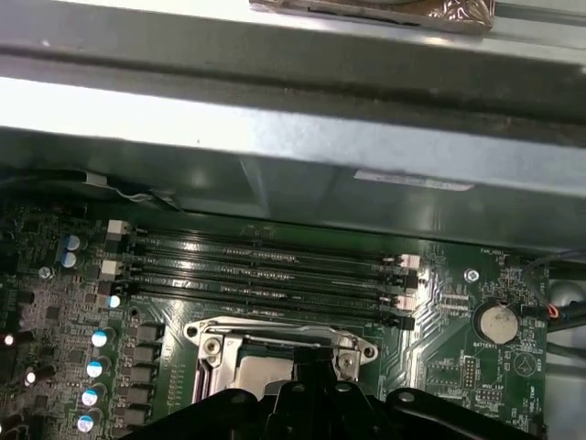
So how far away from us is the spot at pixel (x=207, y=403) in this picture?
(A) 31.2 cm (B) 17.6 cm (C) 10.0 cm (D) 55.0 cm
C
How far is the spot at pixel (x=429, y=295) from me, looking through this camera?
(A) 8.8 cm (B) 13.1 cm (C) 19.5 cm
C
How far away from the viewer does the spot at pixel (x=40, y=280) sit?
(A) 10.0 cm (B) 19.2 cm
B
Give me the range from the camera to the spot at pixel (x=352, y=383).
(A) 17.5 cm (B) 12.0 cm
B
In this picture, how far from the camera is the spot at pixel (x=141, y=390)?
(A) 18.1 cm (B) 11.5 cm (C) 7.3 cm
A
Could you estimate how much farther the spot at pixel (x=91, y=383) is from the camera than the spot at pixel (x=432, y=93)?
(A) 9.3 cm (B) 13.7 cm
B
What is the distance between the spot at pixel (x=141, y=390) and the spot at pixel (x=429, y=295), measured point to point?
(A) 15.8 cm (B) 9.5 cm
A
